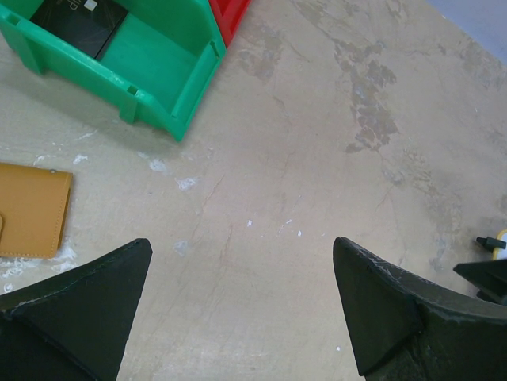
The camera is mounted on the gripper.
What are the coordinates, in meters, of the black credit card in a camera-centered frame with axes x right, y down, z forward? Answer: (-0.176, -0.169, 0.302)
